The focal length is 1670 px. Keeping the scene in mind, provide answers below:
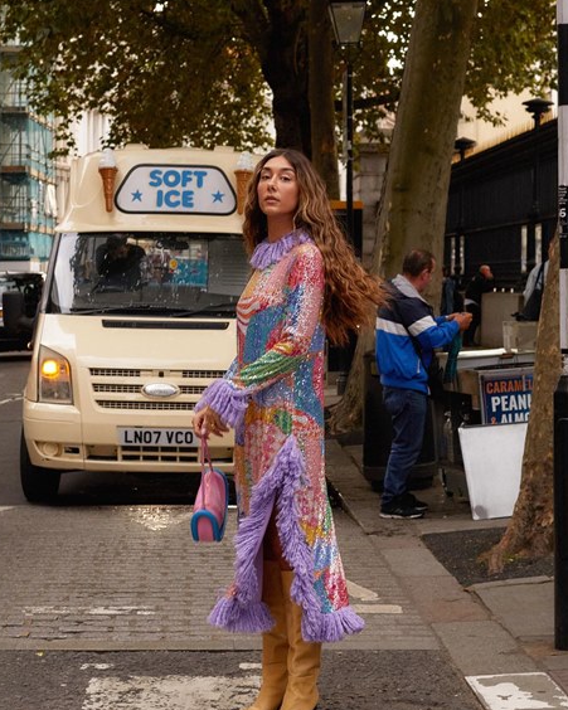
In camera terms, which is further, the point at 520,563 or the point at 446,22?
the point at 446,22

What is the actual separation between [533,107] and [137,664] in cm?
2023

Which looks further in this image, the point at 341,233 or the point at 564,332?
the point at 564,332

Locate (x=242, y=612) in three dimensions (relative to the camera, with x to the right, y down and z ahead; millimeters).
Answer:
(-135, 834, 5413)

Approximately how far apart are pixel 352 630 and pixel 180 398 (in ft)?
19.6

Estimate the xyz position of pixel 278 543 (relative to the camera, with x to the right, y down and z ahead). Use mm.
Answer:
(-16, 612, 5431)

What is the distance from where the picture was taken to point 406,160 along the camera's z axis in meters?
15.2

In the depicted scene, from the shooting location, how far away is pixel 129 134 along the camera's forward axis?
116 feet

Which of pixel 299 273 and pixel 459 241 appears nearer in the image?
pixel 299 273

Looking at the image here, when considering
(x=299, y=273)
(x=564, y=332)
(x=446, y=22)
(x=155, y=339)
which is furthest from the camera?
(x=446, y=22)

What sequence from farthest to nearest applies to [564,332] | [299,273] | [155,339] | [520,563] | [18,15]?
[18,15] → [155,339] → [520,563] → [564,332] → [299,273]

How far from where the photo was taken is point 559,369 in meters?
8.47

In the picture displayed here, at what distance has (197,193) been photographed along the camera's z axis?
41.7 ft

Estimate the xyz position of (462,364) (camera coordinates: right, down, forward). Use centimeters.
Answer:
(124, 7, 1162)

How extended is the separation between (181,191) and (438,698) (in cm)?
733

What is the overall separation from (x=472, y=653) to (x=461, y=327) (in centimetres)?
400

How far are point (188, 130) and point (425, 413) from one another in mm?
25465

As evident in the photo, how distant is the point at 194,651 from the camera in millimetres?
6705

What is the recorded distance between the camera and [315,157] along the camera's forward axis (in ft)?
75.6

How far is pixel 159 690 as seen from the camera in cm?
599

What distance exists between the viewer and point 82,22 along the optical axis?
28.6 metres

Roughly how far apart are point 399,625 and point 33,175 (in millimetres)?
71773

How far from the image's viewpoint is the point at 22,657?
6.60m
